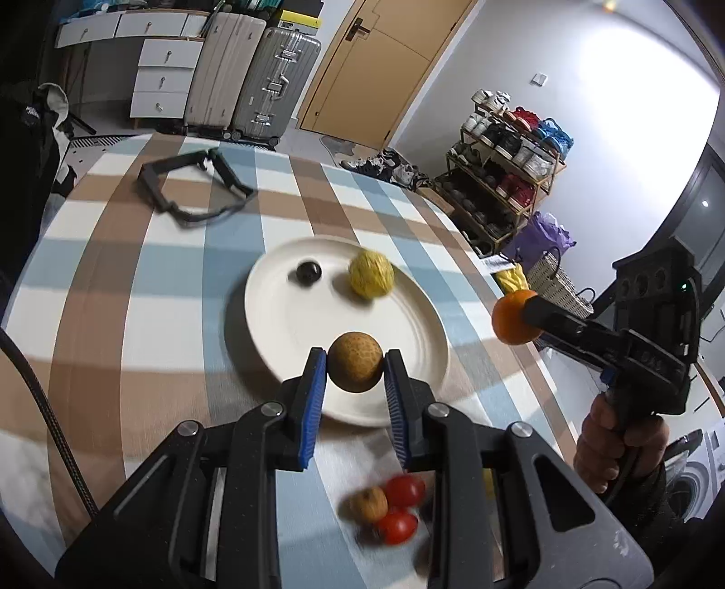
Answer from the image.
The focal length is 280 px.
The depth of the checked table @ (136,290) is 17.9 centimeters.
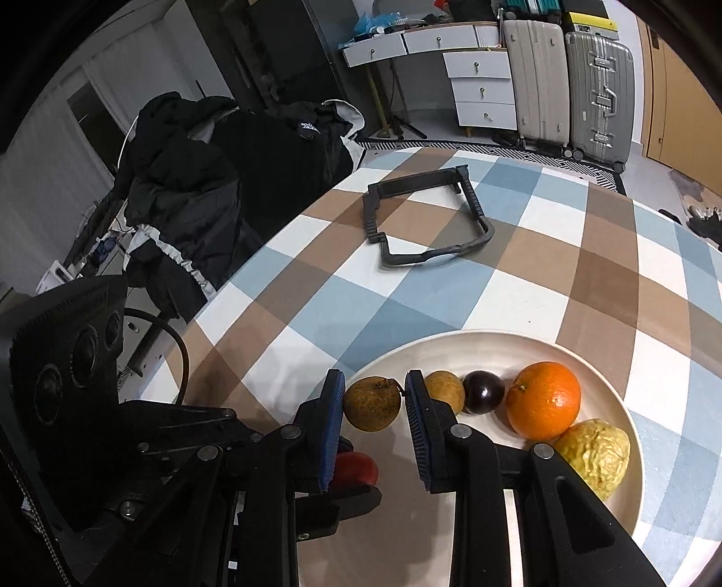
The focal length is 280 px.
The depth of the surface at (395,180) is 28.7 centimeters.
